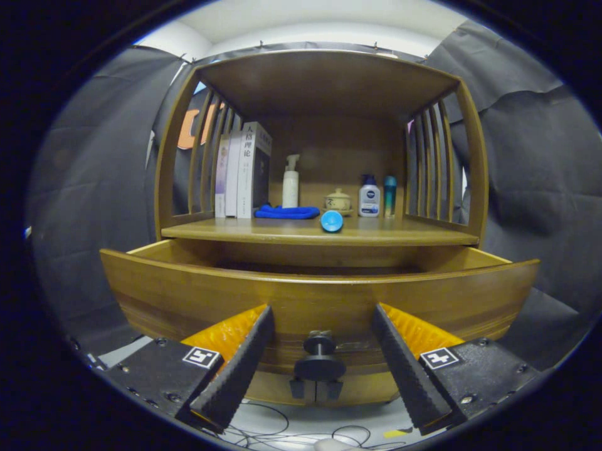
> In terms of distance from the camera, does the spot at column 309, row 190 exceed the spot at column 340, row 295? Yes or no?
Yes
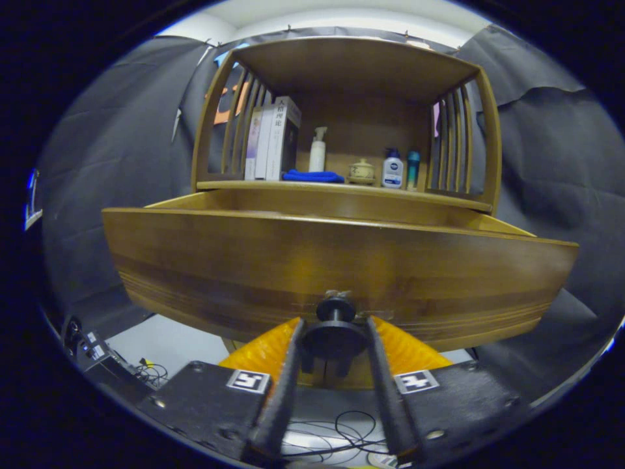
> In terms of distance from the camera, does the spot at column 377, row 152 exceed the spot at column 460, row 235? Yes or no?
Yes
